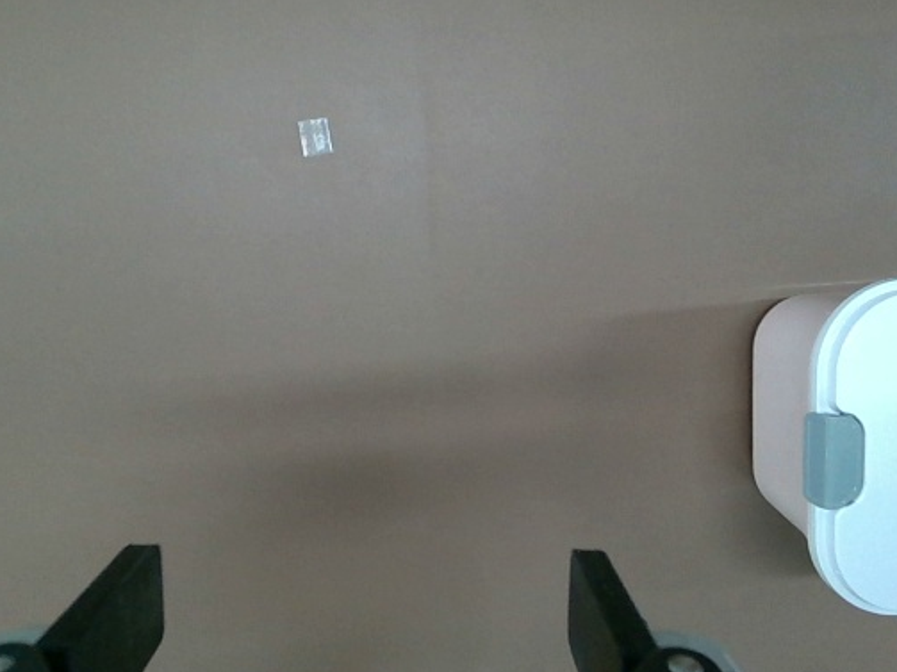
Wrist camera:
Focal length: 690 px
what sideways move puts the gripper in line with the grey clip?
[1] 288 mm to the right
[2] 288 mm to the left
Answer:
[1]
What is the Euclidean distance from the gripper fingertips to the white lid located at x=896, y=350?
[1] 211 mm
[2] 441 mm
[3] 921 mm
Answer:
[2]
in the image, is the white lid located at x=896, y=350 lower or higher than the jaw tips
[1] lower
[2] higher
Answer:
[2]
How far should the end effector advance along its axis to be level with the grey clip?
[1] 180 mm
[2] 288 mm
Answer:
[2]
